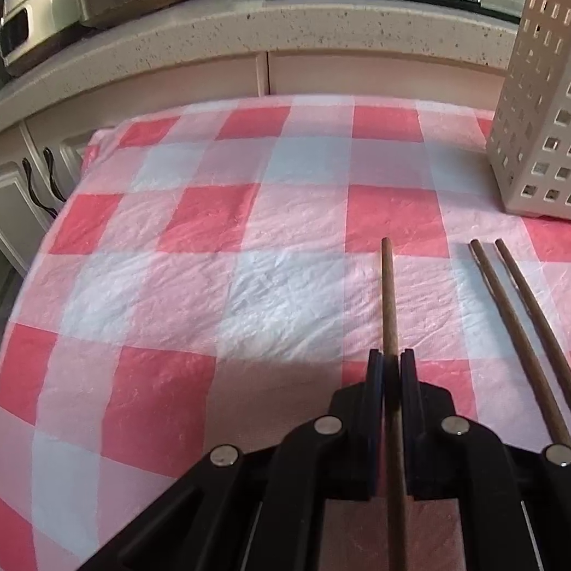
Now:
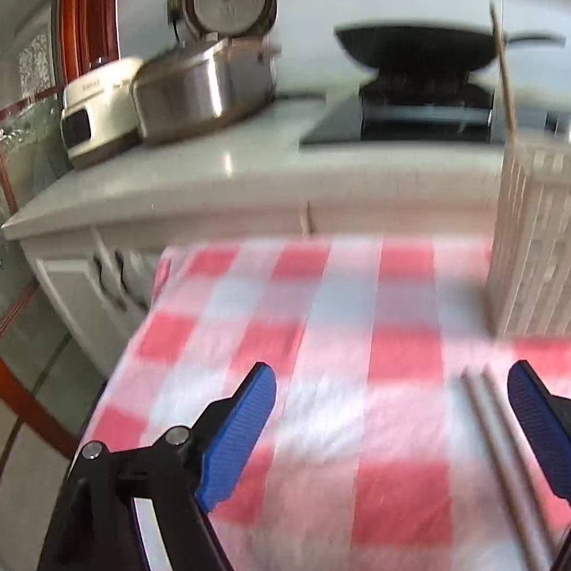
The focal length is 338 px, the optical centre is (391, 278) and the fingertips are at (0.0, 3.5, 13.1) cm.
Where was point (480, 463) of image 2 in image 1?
[508, 361]
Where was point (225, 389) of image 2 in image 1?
[151, 276]
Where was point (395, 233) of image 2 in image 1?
[371, 95]
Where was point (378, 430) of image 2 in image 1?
[366, 317]
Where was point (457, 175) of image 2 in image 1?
[454, 24]
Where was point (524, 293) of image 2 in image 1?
[551, 152]
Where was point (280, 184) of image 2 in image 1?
[236, 28]
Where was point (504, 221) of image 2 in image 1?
[523, 66]
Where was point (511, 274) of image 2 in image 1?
[539, 125]
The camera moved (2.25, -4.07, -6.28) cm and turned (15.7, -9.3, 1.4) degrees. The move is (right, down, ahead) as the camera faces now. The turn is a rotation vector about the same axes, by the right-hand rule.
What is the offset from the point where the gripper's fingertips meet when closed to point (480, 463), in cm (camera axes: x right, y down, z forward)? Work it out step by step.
Same point in image 1: (508, 361)
Lens distortion: significant, but it mostly cancels in the depth
Corrected for the turn = (508, 361) rotated by (-15.7, 9.3, -1.4) degrees = (597, 477)
Disparity in x = 597 - 480 = 117 px
Pixels from centre = 597 - 391 = 206 px
Depth = (focal length * move right - pixels from centre * move ahead) / disparity = (338 * 2.25 - 206 * (-6.28)) / 117 = (760.5 - (-1293.68)) / 117 = 2054.18 / 117 = 17.6 cm
Right of the camera: about 5.3 cm
Down from the camera: about 11.2 cm
Offset = (right, down, depth) - fingertips = (5.3, 11.2, 17.6) - (0.0, 3.5, 13.1) = (5.3, 7.7, 4.5) cm
If I closed now, would that point be between the fingertips? no
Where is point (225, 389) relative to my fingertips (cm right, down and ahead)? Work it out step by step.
Same point in image 1: (151, 276)
Lens distortion: too large to triangulate
Depth: about 22.8 cm
Right of the camera: about -12.8 cm
Down from the camera: about 8.6 cm
Offset = (right, down, depth) - fingertips = (-12.8, 8.6, 22.8) - (0.0, 3.5, 13.1) = (-12.8, 5.1, 9.7) cm
If I closed now, would that point be between the fingertips? no
